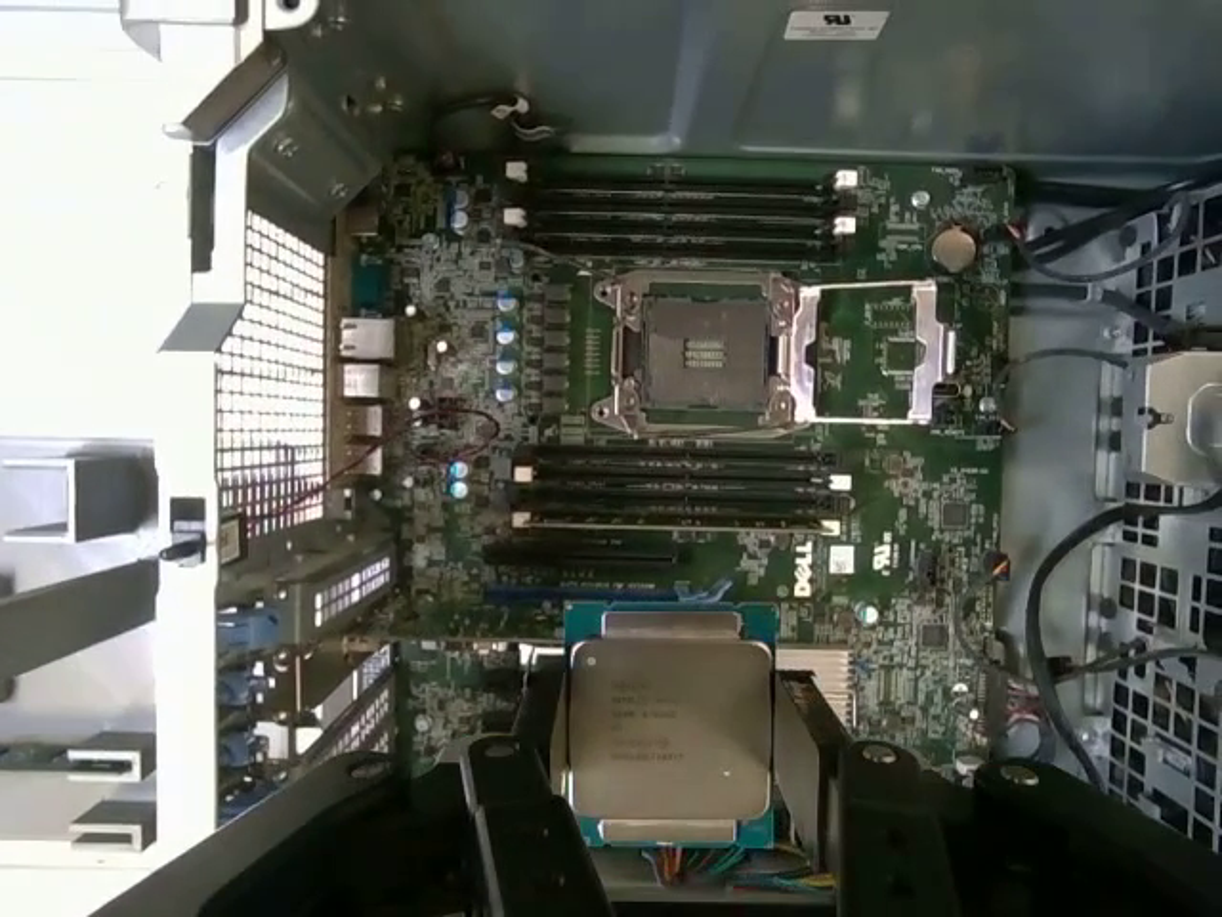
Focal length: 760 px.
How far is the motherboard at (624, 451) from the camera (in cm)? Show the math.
Actual span ≈ 30.3 cm
Edge pixels: (349, 440), (999, 468)
Span in pixels = sqrt((999 - 349)^2 + (468 - 440)^2) = 651 px
Distance from the camera = focal length * actual span / span in pixels = 760 * 30.3 / 651 = 35.4 cm
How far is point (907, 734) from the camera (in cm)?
36.1
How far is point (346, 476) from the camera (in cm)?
33.5
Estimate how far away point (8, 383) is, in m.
0.379
